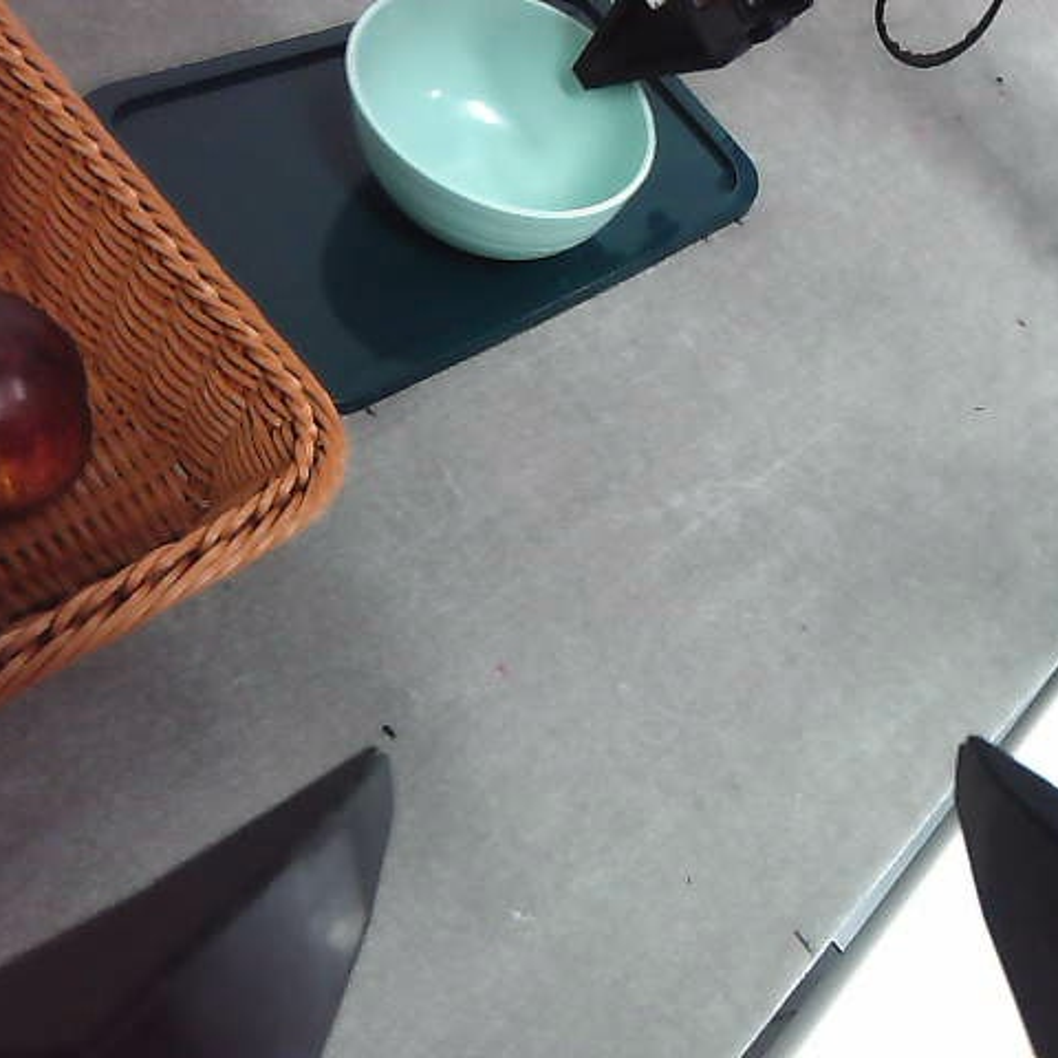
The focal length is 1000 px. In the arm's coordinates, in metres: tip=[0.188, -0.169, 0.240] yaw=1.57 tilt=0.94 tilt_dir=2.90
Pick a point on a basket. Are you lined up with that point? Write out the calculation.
Basket: pixel (175, 422)
Going straight down, the gripper lands at: (461, 994)
Error right in the picture ≈ -0.114 m
Error up in the picture ≈ 0.163 m
Picture right, in the arm's axes = (cos(yaw), sin(yaw)) = (cos(1.57), sin(1.57)) = (0.001, 1.000)
Picture up, in the arm's axes = (-sin(yaw), cos(yaw)) = (-1.000, 0.001)
Move = error right × picture right + error up × picture up = -0.114 × (0.001, 1.000) + 0.163 × (-1.000, 0.001) = (-0.163, -0.114) m
Goal = tip + move = (0.188, -0.169) + (-0.163, -0.114) = (0.025, -0.283) m
Length of the move = √((-0.163)² + (-0.114)²) = 0.199 m
Lined up (within 0.02 m)? 0.199 ≥ 0.02, so no
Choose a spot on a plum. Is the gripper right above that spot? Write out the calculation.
Plum: pixel (12, 402)
Going straight down, the gripper lands at: (461, 994)
Error right in the picture ≈ -0.143 m
Error up in the picture ≈ 0.132 m
Picture right, in the arm's axes = (cos(yaw), sin(yaw)) = (cos(1.57), sin(1.57)) = (0.001, 1.000)
Picture up, in the arm's axes = (-sin(yaw), cos(yaw)) = (-1.000, 0.001)
Move = error right × picture right + error up × picture up = -0.143 × (0.001, 1.000) + 0.132 × (-1.000, 0.001) = (-0.132, -0.143) m
Goal = tip + move = (0.188, -0.169) + (-0.132, -0.143) = (0.056, -0.312) m
Length of the move = √((-0.132)² + (-0.143)²) = 0.195 m
Lined up (within 0.02 m)? 0.195 ≥ 0.02, so no
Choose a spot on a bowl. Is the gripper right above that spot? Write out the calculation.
Bowl: pixel (497, 122)
Going straight down, the gripper lands at: (461, 994)
Error right in the picture ≈ -0.026 m (as if seen from straight overhead; perspective puts the point's pixel right of the landing spot)
Error up in the picture ≈ 0.353 m
Picture right, in the arm's axes = (cos(yaw), sin(yaw)) = (cos(1.57), sin(1.57)) = (0.001, 1.000)
Picture up, in the arm's axes = (-sin(yaw), cos(yaw)) = (-1.000, 0.001)
Move = error right × picture right + error up × picture up = -0.026 × (0.001, 1.000) + 0.353 × (-1.000, 0.001) = (-0.353, -0.026) m
Goal = tip + move = (0.188, -0.169) + (-0.353, -0.026) = (-0.165, -0.195) m
Length of the move = √((-0.353)² + (-0.026)²) = 0.354 m
Lined up (within 0.02 m)? 0.354 ≥ 0.02, so no
